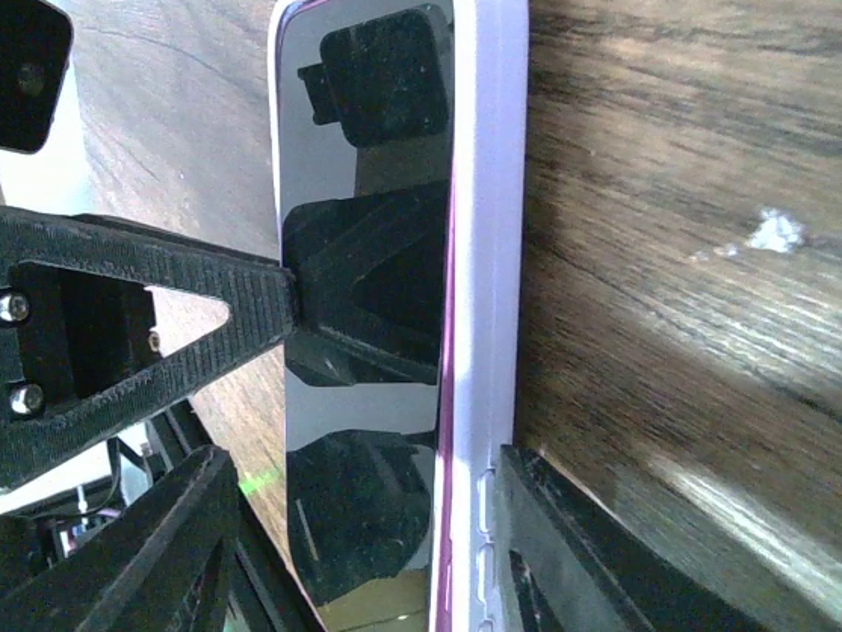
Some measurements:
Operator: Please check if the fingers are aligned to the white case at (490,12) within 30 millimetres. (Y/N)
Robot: N
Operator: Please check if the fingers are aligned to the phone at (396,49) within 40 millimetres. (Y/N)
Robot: N
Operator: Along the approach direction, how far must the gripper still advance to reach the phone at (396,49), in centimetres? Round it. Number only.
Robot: 3
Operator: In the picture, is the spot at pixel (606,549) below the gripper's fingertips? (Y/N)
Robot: Y
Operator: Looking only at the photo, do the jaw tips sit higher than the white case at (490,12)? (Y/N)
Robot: N
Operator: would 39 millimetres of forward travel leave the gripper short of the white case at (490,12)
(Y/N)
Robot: N
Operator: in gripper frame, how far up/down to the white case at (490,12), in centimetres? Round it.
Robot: up: 7
